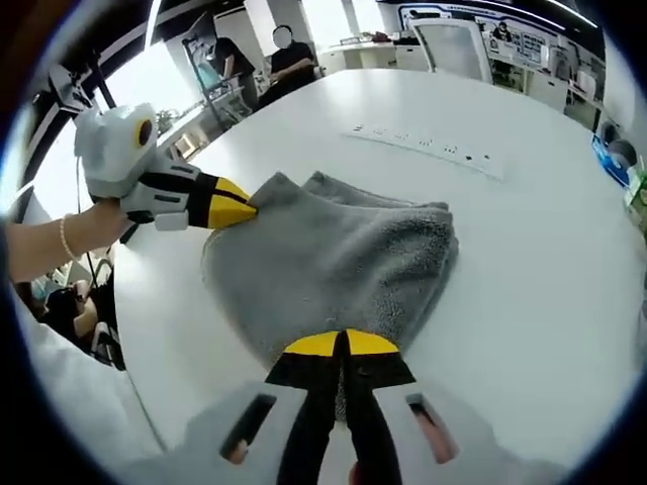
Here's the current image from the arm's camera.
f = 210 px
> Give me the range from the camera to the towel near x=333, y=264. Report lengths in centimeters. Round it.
Approx. 15 cm.
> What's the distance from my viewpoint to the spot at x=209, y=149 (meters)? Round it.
Approx. 0.53 m.
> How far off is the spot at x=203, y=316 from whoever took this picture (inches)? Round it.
Approx. 8 in.
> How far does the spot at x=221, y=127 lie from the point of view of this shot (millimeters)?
Approx. 1589 mm.
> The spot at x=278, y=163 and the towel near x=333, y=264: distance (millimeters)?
Approx. 260 mm.
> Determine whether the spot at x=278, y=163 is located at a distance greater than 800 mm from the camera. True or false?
False.
